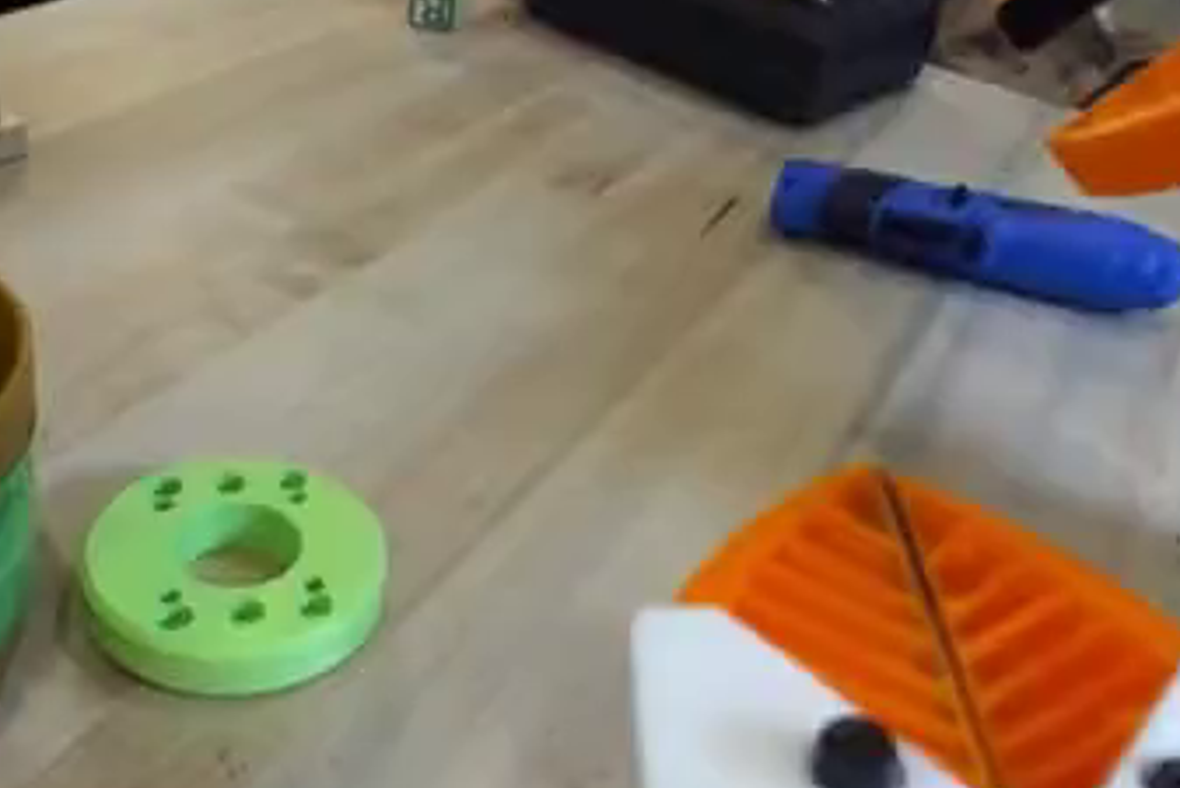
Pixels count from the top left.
A gripper closing on the lime-green disc needs an opening of about 8 centimeters.
